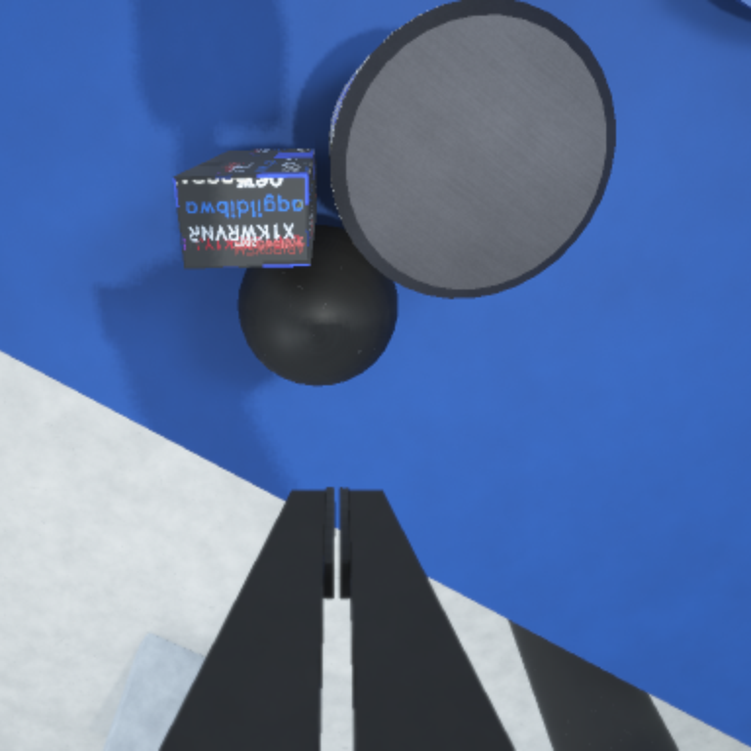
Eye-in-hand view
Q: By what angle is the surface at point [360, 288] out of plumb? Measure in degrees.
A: 47
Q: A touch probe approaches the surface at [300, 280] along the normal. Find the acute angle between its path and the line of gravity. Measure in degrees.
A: 37
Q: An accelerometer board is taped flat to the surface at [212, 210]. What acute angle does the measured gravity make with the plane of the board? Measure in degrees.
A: 90
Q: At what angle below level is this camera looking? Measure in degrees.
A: 65
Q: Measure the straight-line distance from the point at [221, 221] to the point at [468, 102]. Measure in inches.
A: 2.8
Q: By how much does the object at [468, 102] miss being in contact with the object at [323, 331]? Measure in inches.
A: 0.2
